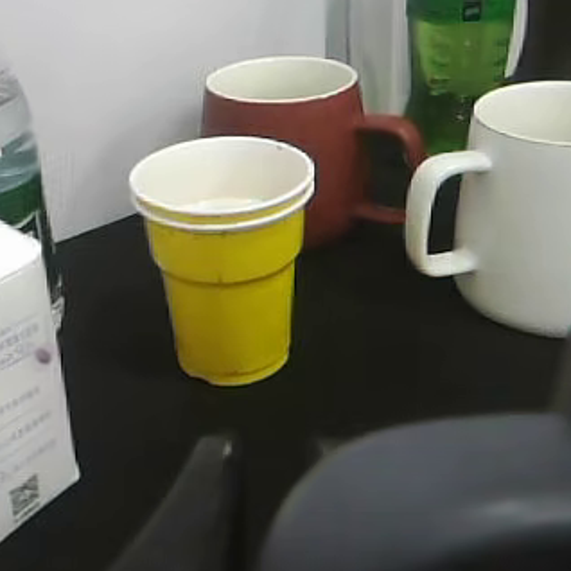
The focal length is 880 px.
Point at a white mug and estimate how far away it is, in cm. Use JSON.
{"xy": [557, 144], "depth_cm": 34.5}
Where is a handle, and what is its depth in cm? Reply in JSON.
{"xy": [449, 166], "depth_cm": 36.2}
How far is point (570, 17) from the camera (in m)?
0.57
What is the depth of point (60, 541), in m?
0.28
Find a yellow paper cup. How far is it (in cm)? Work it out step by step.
Position in the image: (257, 178)
Edge pixels: (221, 139), (221, 385)
Size in pixels = 385 - 139 = 246 px
Actual size ≈ 10.3 cm
Distance = focal length * actual size / size in pixels = 880 * 10.3 / 246 = 36.8 cm
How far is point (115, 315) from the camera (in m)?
0.41
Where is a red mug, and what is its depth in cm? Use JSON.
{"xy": [273, 106], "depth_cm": 41.6}
